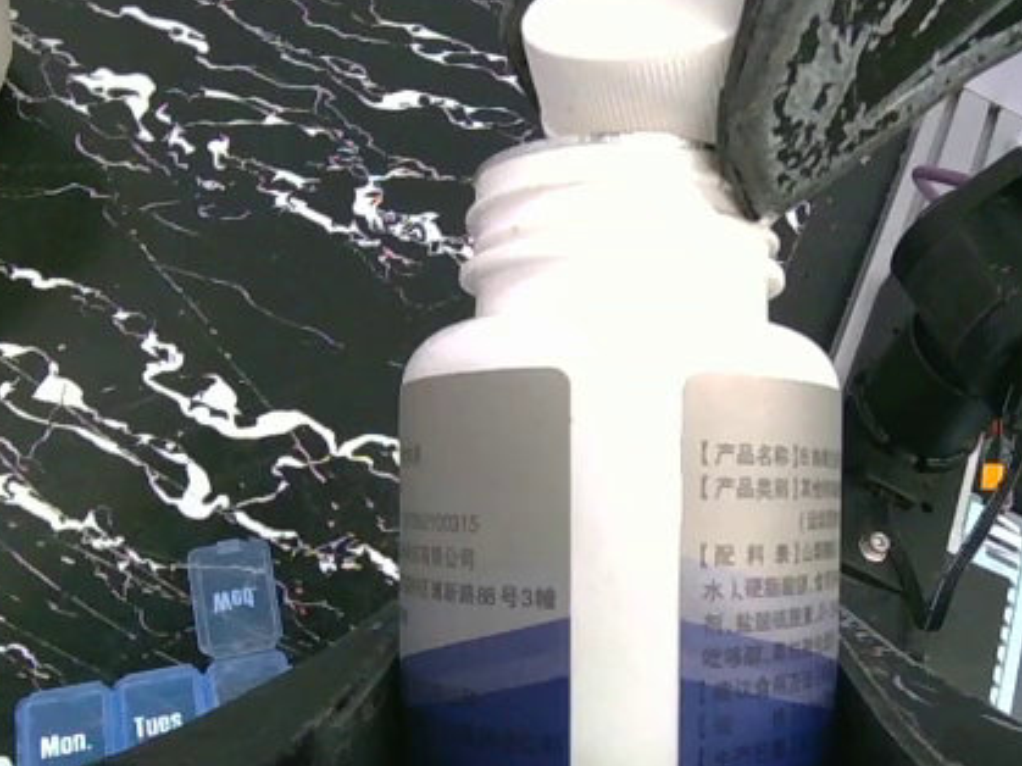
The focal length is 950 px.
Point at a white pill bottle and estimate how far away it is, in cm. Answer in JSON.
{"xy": [618, 515], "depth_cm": 9.2}
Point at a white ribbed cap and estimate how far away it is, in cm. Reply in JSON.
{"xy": [630, 35], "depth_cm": 10.0}
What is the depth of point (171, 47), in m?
0.501
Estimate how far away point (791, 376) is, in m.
0.099
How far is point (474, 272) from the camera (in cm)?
10.5
